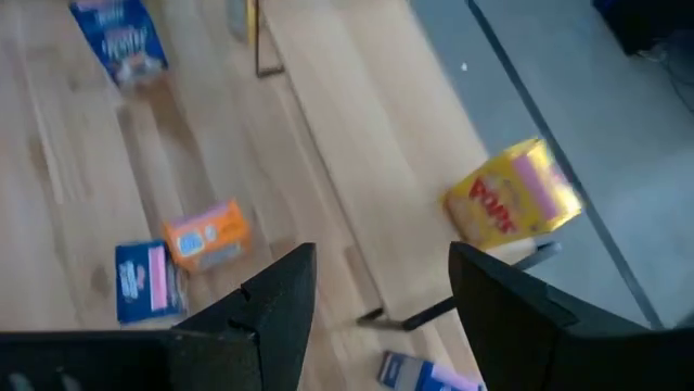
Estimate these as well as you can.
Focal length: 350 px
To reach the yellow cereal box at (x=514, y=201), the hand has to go right.
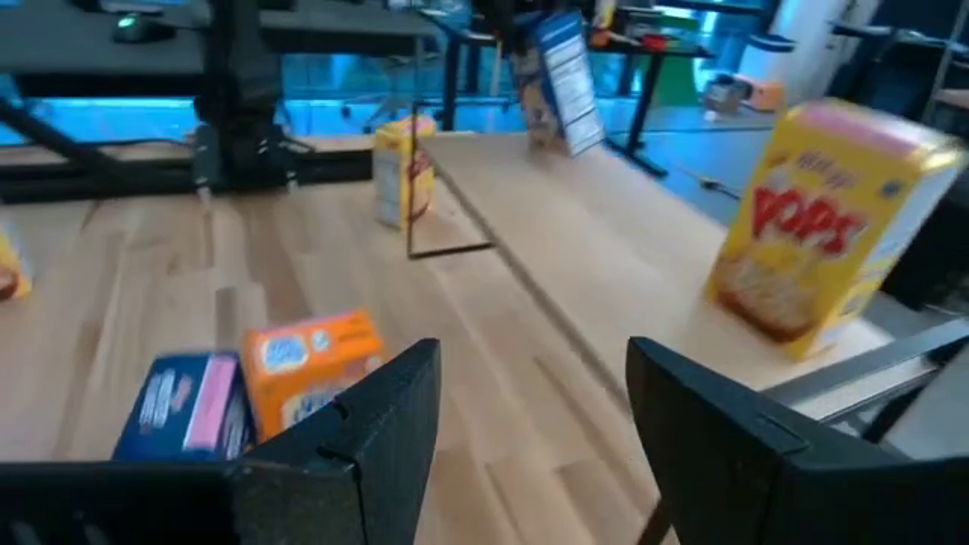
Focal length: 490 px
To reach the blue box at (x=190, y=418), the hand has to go left.
